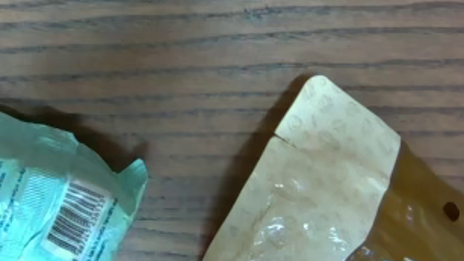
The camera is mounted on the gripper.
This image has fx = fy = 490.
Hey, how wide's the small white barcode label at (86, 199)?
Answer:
approximately 0.013 meters
